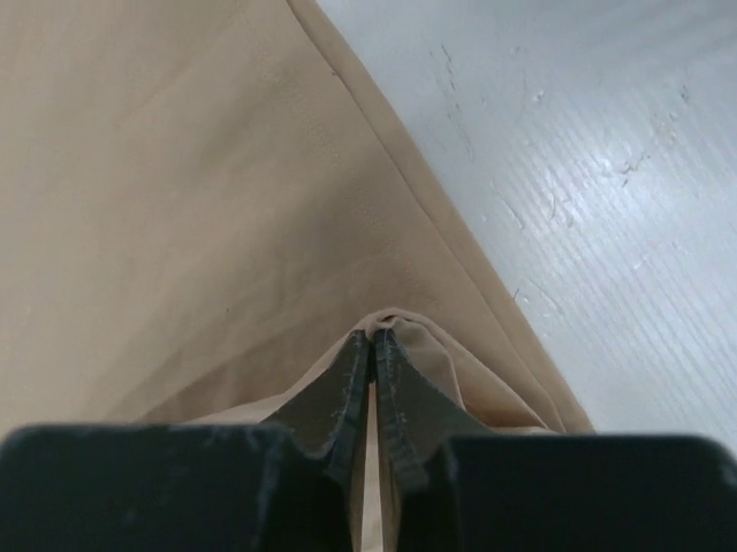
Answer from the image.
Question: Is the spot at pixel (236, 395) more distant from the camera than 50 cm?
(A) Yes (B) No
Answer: (B) No

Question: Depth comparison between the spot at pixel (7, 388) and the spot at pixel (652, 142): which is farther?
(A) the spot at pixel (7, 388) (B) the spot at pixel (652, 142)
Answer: (A) the spot at pixel (7, 388)

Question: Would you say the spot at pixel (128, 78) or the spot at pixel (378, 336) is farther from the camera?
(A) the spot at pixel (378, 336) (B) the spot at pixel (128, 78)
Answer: (B) the spot at pixel (128, 78)

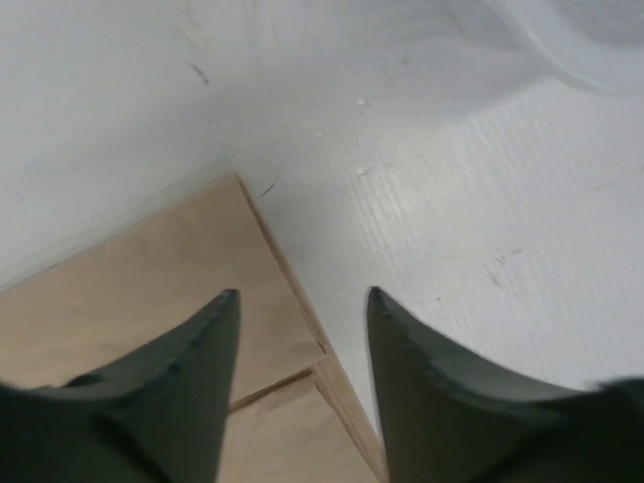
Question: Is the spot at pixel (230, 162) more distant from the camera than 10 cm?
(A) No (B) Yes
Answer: (B) Yes

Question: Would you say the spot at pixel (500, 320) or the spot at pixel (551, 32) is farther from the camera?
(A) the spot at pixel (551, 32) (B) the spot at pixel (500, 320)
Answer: (B) the spot at pixel (500, 320)

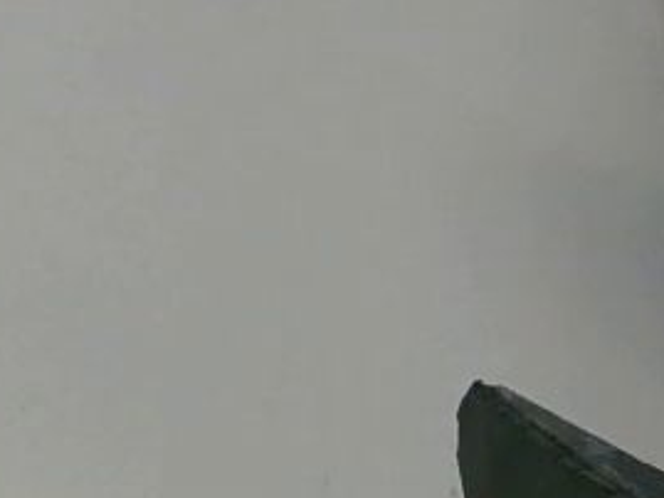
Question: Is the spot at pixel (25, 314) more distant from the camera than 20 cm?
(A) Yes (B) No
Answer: (A) Yes

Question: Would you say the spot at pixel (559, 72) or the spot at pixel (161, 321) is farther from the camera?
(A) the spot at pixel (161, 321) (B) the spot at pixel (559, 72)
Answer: (B) the spot at pixel (559, 72)

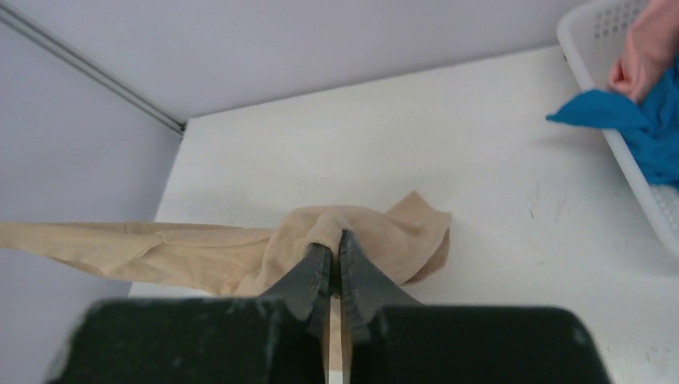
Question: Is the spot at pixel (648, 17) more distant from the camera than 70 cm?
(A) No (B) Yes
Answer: (A) No

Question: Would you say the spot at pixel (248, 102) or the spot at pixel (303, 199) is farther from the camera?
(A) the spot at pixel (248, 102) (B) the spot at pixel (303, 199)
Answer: (A) the spot at pixel (248, 102)

